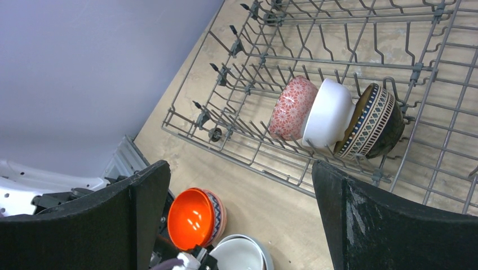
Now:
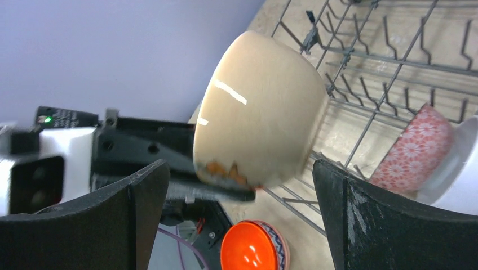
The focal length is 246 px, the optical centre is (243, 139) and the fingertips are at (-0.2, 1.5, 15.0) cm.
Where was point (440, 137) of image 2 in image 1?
[306, 92]
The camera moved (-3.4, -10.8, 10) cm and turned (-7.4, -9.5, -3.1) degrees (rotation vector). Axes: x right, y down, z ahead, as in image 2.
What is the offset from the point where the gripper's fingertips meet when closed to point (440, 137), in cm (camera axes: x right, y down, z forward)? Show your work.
In image 1: (306, 92)
Lens distortion: small
Corrected for the turn = (306, 92) rotated by (7.4, 9.5, 3.1) degrees = (359, 59)
Shift in x = 359 - 440 = -81 px
Pixels from centre = 359 - 243 = 116 px
Depth = (focal length × move right - pixels from centre × move ahead) / shift = (246 × (-3.4) - 116 × 10) / (-81) = (-836.4 - 1160) / (-81) = -1996.4 / (-81) = 24.6 cm
Right of the camera ≈ 20.0 cm
Down from the camera ≈ -0.2 cm
Offset = (right, down, depth) - fingertips = (20.0, -0.2, 24.6) - (-0.2, 1.5, 15.0) = (20.2, -1.7, 9.6) cm
Between the fingers? no
